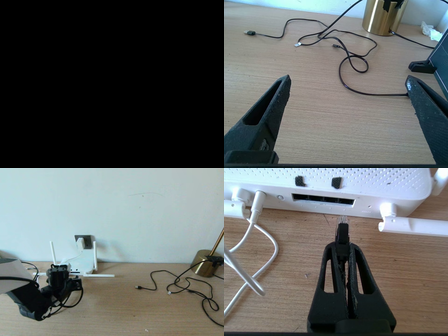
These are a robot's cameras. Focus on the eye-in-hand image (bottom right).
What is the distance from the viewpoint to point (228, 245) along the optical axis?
137mm

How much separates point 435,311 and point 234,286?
0.587 feet

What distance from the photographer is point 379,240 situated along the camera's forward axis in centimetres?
15.5

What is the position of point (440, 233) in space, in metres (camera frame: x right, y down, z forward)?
(0.092, -0.016, 0.136)

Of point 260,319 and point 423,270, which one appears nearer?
point 260,319

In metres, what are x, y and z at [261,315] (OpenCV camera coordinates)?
(-0.062, 0.053, 0.122)

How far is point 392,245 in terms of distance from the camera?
0.154 m

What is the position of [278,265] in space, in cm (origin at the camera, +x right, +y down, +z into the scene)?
(-5.2, 1.2, 13.6)

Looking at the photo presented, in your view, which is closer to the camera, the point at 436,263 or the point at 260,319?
the point at 260,319

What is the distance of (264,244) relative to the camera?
0.141 m

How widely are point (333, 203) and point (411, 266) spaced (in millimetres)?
97

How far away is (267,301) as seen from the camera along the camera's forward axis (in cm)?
12.6

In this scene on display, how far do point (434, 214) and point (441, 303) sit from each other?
94 millimetres

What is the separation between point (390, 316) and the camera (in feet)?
0.233

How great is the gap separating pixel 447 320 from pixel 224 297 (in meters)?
0.194

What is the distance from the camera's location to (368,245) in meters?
0.152

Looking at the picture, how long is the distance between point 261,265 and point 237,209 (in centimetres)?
5.1

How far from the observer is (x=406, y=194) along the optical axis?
13.2 centimetres

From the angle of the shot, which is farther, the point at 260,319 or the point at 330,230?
the point at 330,230

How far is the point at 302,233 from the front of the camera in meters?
0.149

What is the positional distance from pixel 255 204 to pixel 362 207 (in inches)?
3.73
